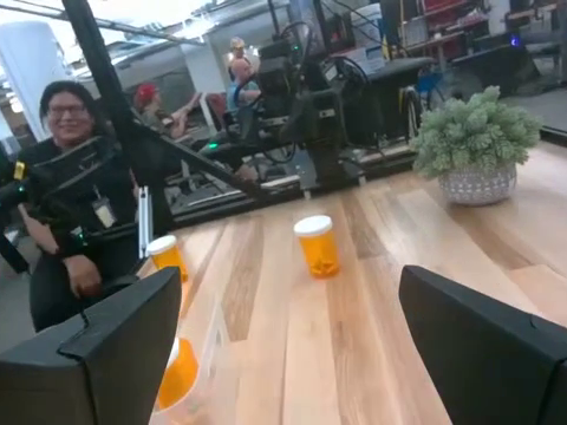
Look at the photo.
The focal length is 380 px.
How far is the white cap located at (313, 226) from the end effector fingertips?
About 34.8cm from the white cap located at (313, 226).
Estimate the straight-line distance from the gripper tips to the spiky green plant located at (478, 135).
Around 45.0cm to the spiky green plant located at (478, 135).
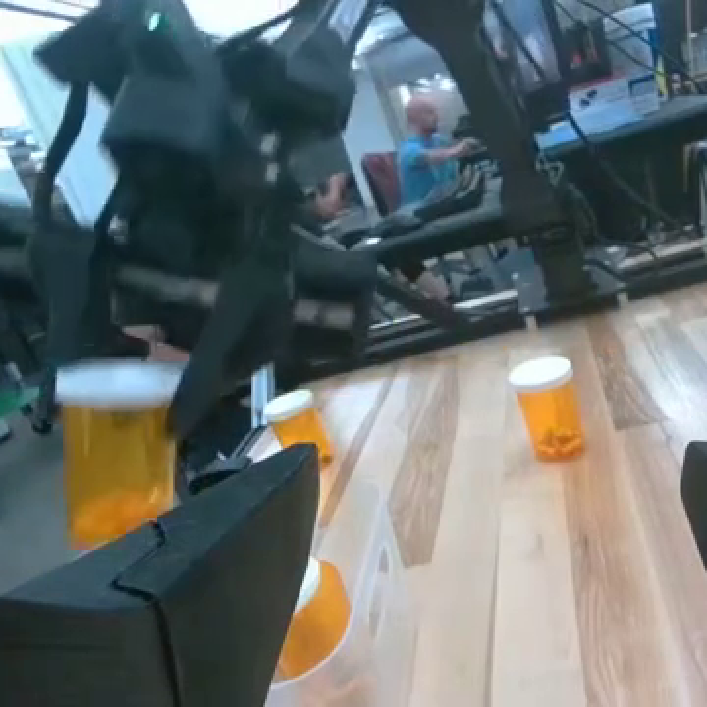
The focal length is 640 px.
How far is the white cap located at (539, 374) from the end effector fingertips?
About 34.9cm from the white cap located at (539, 374).
